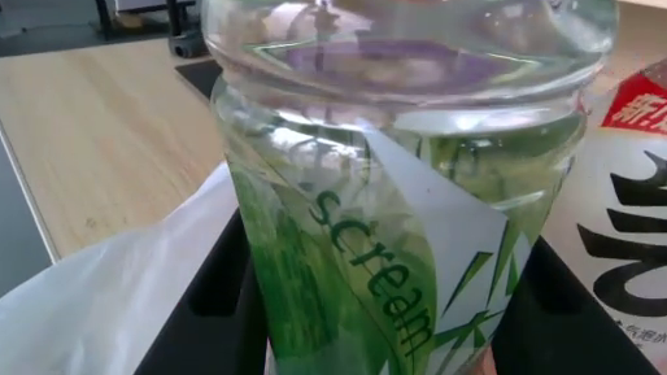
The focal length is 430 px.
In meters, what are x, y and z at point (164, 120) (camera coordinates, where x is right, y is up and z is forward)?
(-0.183, 0.073, 0.466)

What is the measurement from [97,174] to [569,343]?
391mm

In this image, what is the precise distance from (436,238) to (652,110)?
0.080 meters

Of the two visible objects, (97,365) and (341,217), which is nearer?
(341,217)

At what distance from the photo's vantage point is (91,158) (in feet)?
1.296

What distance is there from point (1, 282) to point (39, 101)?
1095 mm

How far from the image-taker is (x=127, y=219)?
0.325 m

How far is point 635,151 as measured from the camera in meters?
0.105

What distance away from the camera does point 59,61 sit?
59.7cm

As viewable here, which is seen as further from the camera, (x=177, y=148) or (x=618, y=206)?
(x=177, y=148)

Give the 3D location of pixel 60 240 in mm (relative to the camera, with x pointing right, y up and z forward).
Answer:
(-193, -38, 303)

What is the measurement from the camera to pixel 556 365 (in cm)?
6.7

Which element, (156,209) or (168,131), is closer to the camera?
(156,209)

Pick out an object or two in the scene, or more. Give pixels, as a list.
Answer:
- clear bottle (409,165)

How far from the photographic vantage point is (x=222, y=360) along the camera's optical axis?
70 millimetres

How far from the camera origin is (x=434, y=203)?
0.063 metres

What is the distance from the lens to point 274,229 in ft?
0.240

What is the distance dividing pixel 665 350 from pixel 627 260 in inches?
1.48
